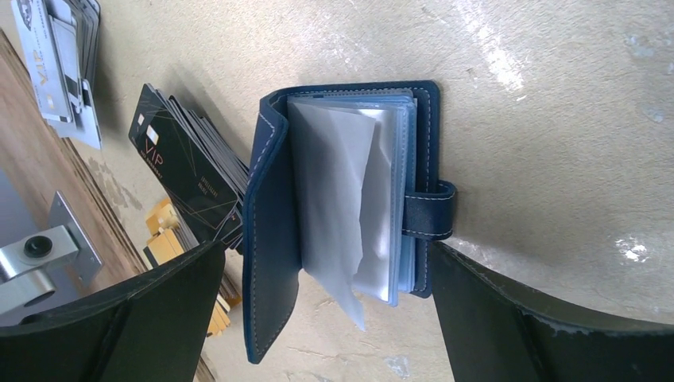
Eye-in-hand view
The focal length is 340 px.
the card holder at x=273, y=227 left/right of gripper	Left.
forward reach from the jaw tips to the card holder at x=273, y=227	11 millimetres.
